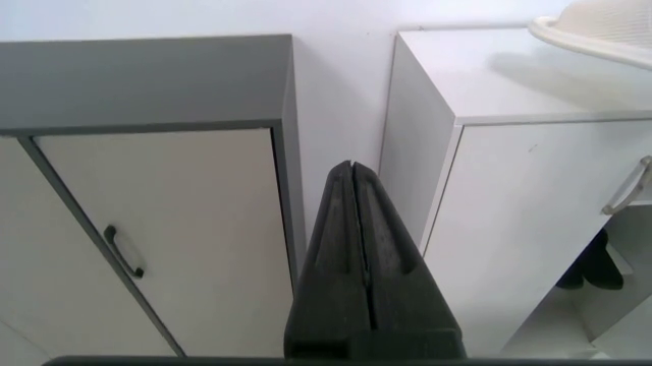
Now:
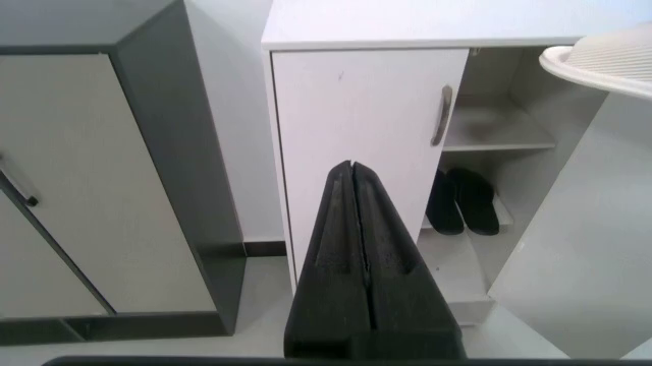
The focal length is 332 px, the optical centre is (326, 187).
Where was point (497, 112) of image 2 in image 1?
hidden
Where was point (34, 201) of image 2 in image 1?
[140, 273]
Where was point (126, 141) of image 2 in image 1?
[262, 215]
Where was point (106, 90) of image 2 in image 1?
[255, 165]
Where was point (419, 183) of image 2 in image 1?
[570, 248]
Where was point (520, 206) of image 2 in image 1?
[648, 258]
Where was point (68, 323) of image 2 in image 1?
out of view
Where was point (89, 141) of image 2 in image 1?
[219, 215]
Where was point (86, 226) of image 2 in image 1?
[189, 293]
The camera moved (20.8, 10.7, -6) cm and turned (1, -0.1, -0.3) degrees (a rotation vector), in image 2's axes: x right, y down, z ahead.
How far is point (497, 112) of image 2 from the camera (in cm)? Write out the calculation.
In image 1: hidden, so can't triangulate
Depth by eye ≈ 64.7 cm
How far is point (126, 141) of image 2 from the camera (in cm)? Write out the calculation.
In image 1: (262, 215)
Lens distortion: small
With the camera's turn undone = (262, 215) rotated by (-1, 0.1, 0.3) degrees = (262, 220)
Disparity in x = 262 − 126 = 136 px
Pixels from centre = 262 − 326 = -64 px
Depth = (focal length × move right − pixels from centre × move ahead) / disparity = (332 × 20.8 − (-64) × (-6)) / 136 = (6905.6 − 384) / 136 = 6521.6 / 136 = 48.0 cm
